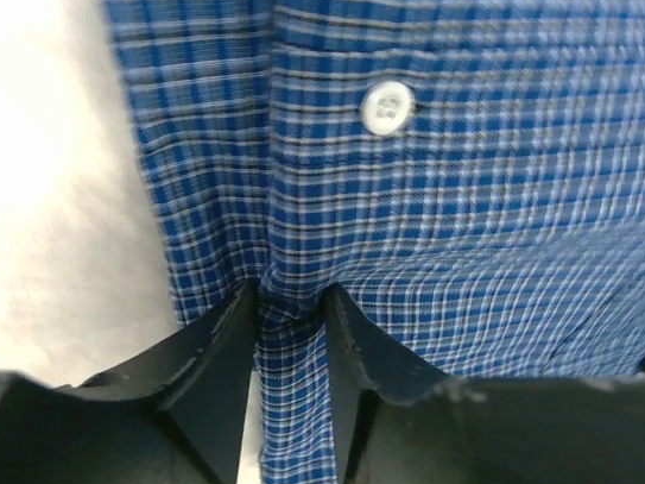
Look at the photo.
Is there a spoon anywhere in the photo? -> No, there isn't one.
Looking at this photo, what's the depth of the cloth at (293, 339), in centimeters? -> Estimated at 15.4 cm.
How far apart, point to point, are the spot at (552, 71) and the cloth at (293, 339), in centimeters? -> That's roughly 11.2 cm.
The spot at (267, 189) — depth, in centimeters? -> Around 13.7 cm.
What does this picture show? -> A dark two-fingered gripper is pinching a blue and white checked piece of fabric with a white button on it.
Looking at this photo, what's the depth of the spot at (228, 381), in centimeters? -> Around 9.0 cm.
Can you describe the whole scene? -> Blue fabric with a white grid pattern and a single visible white button fills most of the view, lying over a pale surface that shows at the left. Two dark gripper fingers reach in from the bottom and pinch a fold of the fabric between their tips. The cloth is creased around the grip.
